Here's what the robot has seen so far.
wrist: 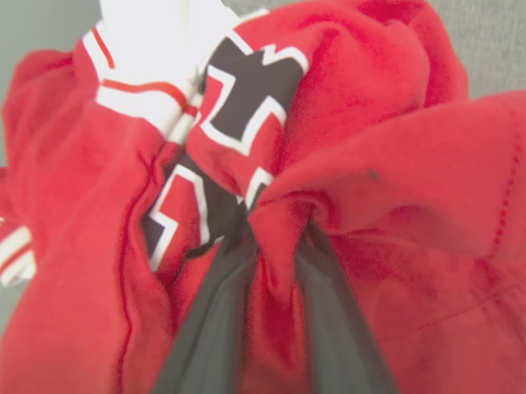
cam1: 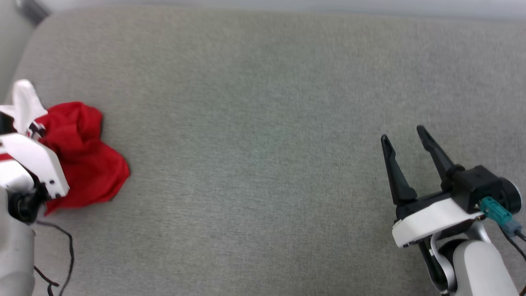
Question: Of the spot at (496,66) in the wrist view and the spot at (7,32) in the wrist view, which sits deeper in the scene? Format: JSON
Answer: {"value": "spot at (7,32) in the wrist view"}

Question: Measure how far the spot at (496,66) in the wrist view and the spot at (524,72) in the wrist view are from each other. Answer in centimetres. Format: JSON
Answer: {"value_cm": 1.4}

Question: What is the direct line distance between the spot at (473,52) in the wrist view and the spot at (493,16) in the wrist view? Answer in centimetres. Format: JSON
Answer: {"value_cm": 2.6}

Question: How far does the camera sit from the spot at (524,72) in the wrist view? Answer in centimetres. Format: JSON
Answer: {"value_cm": 14.3}

